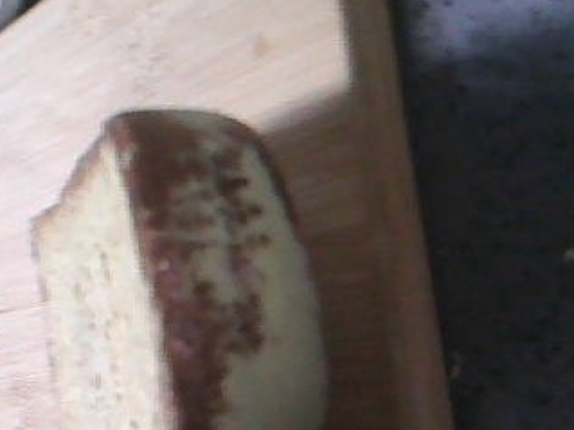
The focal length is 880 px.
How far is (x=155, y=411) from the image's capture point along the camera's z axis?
87 millimetres

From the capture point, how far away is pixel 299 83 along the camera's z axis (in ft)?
0.590

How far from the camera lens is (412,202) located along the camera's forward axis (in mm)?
174

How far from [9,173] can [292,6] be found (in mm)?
125

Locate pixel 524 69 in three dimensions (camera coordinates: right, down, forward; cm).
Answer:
(4.2, -2.6, 16.5)

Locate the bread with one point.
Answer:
(184, 319)

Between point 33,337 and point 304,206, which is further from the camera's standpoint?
point 33,337

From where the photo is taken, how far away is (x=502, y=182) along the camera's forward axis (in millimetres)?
166

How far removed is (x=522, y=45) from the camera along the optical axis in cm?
16.5

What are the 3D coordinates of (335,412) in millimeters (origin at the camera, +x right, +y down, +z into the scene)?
(9, 38, 169)

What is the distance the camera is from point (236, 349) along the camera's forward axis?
0.292ft

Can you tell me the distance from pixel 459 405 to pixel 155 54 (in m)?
0.109

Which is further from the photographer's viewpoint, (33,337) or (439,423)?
(33,337)

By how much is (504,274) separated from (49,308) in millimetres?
84

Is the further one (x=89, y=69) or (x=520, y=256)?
(x=89, y=69)

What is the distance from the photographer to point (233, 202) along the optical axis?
9.5 centimetres

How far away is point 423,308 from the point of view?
0.168 m
